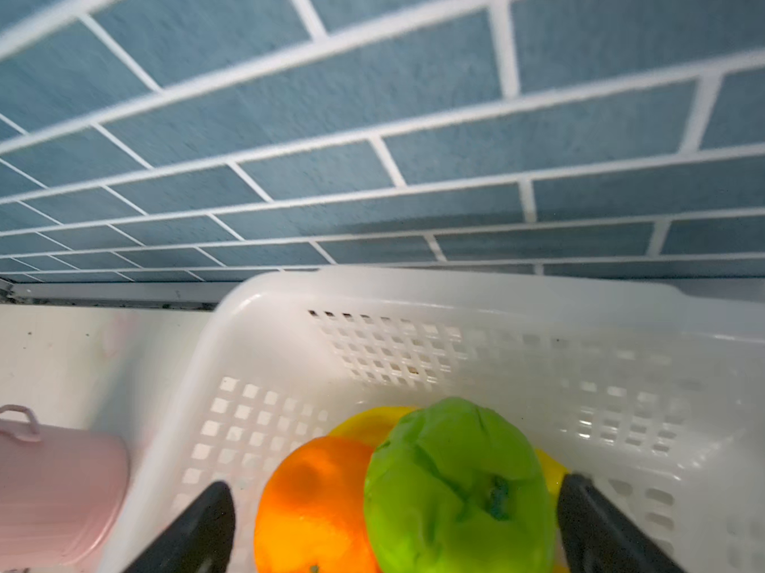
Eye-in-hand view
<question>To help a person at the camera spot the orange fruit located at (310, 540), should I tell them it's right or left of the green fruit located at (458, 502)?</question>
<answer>Left</answer>
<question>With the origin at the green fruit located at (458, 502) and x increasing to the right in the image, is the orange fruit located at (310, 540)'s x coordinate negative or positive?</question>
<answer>Negative</answer>
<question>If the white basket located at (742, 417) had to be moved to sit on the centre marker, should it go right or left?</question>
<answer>Left</answer>
